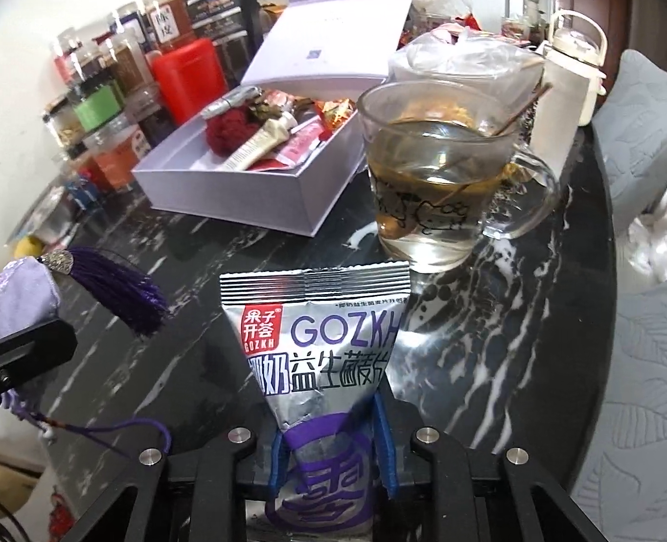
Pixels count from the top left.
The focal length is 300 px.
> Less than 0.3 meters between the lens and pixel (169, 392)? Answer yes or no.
yes
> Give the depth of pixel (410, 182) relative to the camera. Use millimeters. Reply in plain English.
The depth of pixel (410, 182) is 140 millimeters.
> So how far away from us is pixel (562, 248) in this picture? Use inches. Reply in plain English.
In this image, the depth of pixel (562, 248) is roughly 7.8 inches.
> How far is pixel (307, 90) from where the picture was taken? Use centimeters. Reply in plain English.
From where the picture was taken, pixel (307, 90) is about 35.2 centimeters away.
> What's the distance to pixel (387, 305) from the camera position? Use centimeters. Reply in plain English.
In camera coordinates, pixel (387, 305) has a depth of 9.9 centimeters.
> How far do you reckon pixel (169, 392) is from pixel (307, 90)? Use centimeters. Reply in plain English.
Measured point to point, pixel (169, 392) and pixel (307, 90) are 37.9 centimeters apart.
